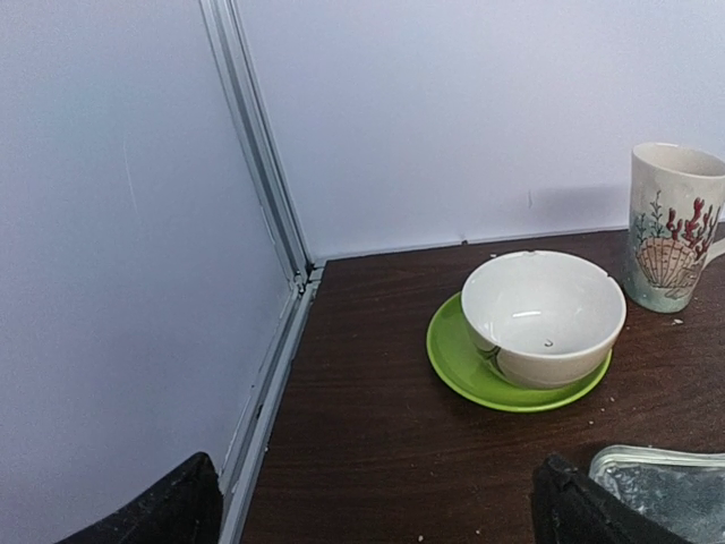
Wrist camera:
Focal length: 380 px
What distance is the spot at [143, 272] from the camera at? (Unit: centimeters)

23.9cm

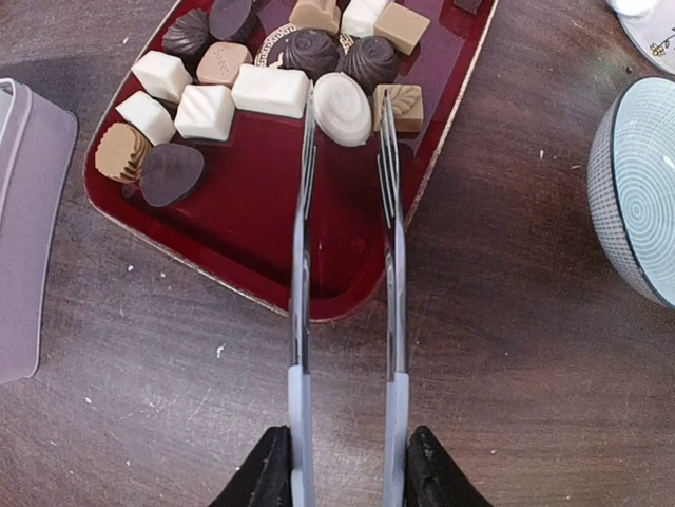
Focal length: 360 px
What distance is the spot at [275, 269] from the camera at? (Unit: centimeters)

16.6cm

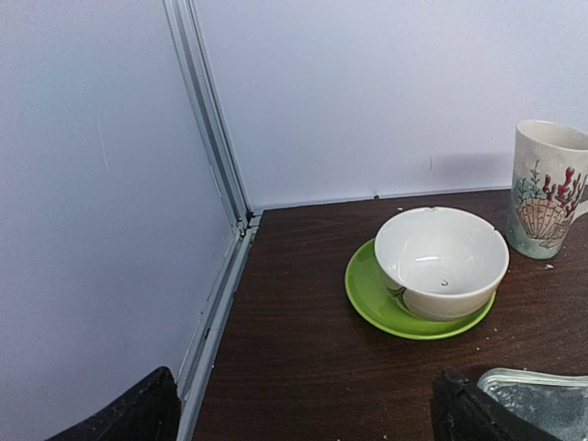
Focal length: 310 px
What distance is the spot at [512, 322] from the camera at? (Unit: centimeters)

23.4cm

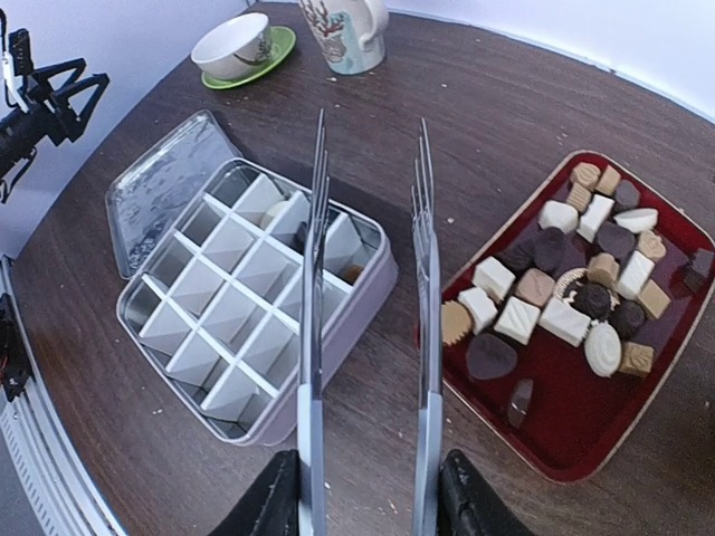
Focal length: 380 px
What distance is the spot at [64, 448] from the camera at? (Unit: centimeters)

29.6cm

